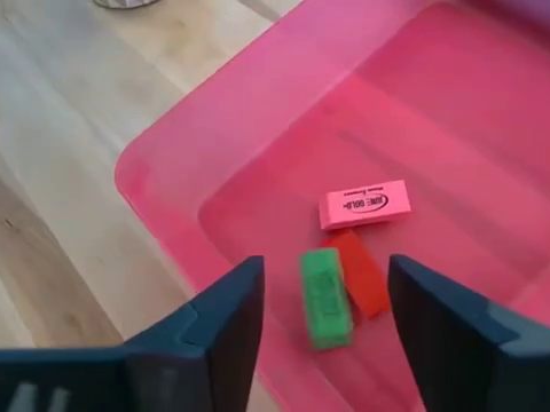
(1) Point (431, 113) is how far from the camera, in centimeters?
Solution: 23.0 cm
(2) Which object has the greater depth, point (240, 56) or point (440, 103)?
Solution: Point (440, 103)
(3) What's the depth of point (99, 66) in this frame, in centimeters?
Solution: 32.1 cm
